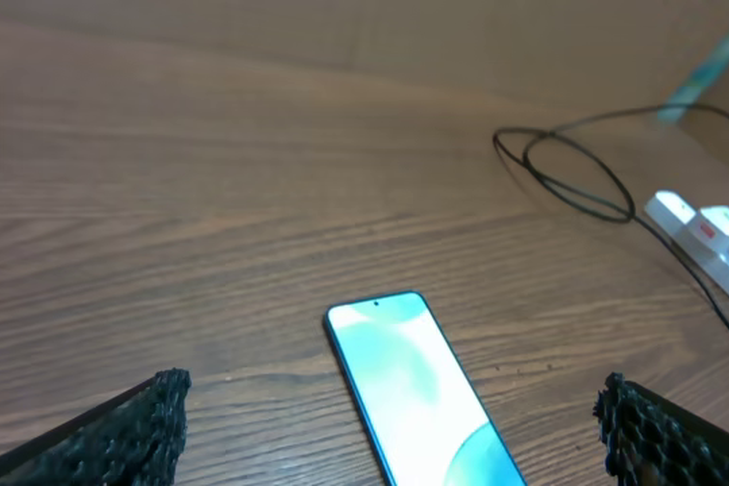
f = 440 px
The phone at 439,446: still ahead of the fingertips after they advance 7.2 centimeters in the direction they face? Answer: Yes
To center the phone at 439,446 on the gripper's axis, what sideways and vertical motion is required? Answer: It's 2.3 centimeters right and 13.8 centimeters down in the gripper's frame.
